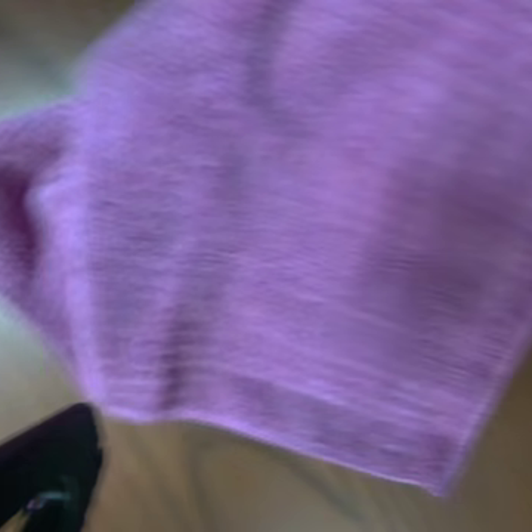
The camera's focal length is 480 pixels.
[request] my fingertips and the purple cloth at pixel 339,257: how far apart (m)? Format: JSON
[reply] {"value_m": 0.112}
